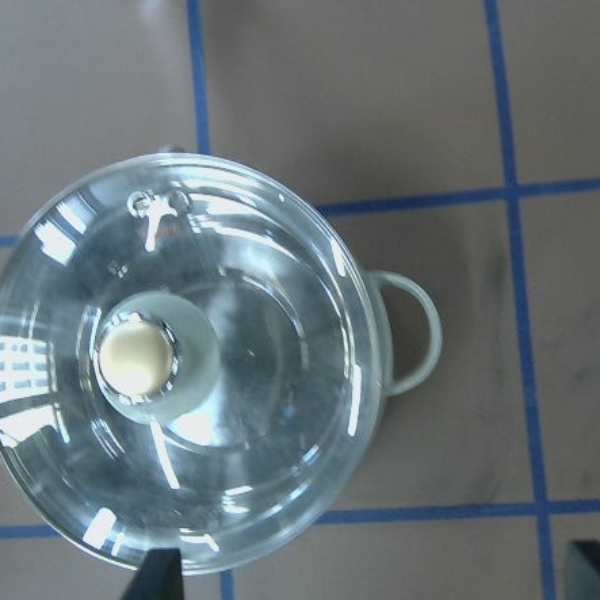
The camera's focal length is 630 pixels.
In this image, the lid at [182, 371] sits on the gripper's left.
Moving straight along its axis, the tool tip reaches the level of the lid at [182, 371] after 6.9 inches.
Going by the hand-eye camera, the hand must shift toward the lid at [182, 371] up.
